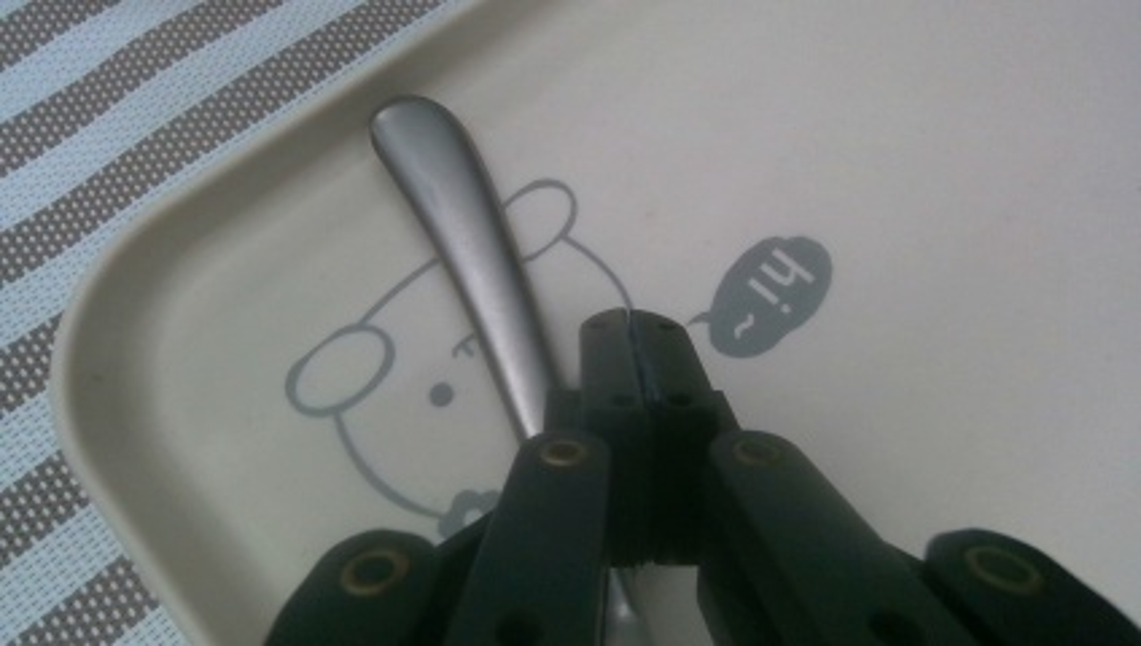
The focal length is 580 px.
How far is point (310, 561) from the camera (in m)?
0.101
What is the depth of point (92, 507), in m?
0.103
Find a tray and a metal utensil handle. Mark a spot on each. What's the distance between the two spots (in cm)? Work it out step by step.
Tray: pixel (943, 173), depth ≈ 12.7 cm
Metal utensil handle: pixel (464, 235), depth ≈ 11.2 cm
Difference in the image plane ≈ 10.4 cm
Depth difference = 12.7 - 11.2 = 1.5 cm
Distance = sqrt(difference in the image plane^2 + depth difference^2) = sqrt(10.4^2 + 1.5^2) = 10.5 cm
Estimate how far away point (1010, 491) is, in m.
0.112
